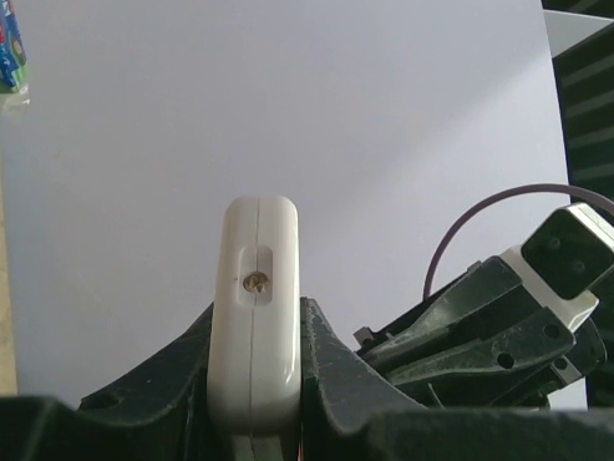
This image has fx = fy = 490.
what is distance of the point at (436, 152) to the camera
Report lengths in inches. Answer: 33.1 in.
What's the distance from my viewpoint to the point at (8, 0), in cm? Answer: 53.8 cm.
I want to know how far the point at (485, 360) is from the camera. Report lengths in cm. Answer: 23.2 cm.
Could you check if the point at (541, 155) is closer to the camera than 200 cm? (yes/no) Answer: Yes.
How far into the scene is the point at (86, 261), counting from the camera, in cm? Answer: 71.8 cm.
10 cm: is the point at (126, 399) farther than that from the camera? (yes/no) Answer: No.
